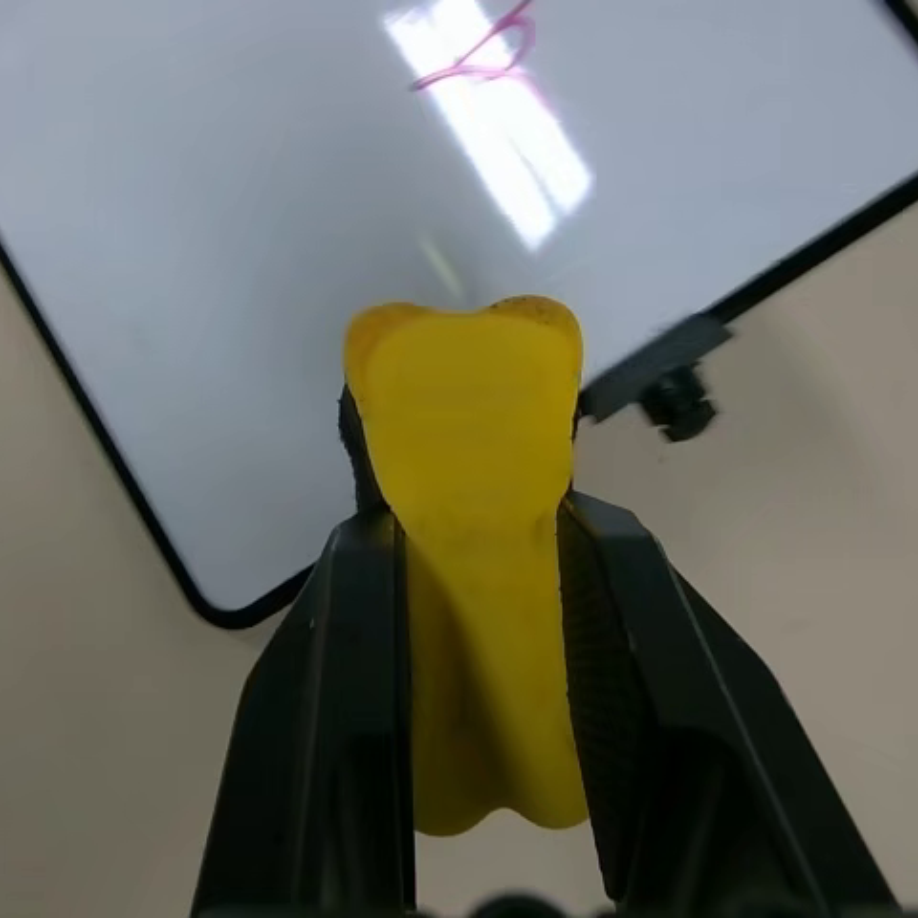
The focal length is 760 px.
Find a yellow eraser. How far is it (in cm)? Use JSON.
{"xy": [467, 402], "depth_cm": 9.1}
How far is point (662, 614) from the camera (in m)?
0.070
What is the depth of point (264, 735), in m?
0.064
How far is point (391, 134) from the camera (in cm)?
17.3
